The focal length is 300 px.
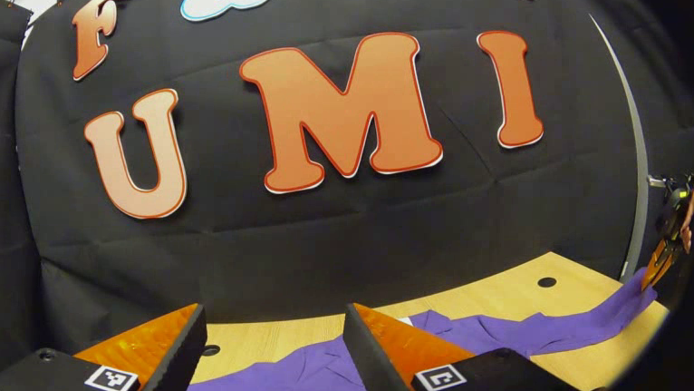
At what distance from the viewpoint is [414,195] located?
61.1 centimetres

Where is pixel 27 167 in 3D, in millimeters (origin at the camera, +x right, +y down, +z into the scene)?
(-951, -87, 469)

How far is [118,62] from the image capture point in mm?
498

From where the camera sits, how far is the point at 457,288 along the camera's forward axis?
2.429ft

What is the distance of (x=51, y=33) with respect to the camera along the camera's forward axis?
0.417m

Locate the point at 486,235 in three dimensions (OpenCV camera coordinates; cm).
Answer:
(34.9, 11.0, 65.0)

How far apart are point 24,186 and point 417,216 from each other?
114.2cm

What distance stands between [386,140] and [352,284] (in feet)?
1.337

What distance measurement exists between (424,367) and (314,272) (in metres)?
0.628

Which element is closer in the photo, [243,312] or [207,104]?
[207,104]

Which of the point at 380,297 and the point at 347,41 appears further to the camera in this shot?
the point at 380,297

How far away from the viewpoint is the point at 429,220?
0.636 m

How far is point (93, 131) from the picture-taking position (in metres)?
0.526

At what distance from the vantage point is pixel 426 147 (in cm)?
58.0

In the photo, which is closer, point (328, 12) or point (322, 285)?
point (328, 12)

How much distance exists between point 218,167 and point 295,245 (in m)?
0.270

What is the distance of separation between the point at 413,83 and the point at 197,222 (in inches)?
23.68

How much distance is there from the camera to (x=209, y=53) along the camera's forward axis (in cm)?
52.4

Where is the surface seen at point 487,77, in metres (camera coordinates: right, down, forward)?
(0.335, -0.283, 0.550)

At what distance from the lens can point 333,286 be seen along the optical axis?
711mm

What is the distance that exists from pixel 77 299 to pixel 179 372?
3.234 ft
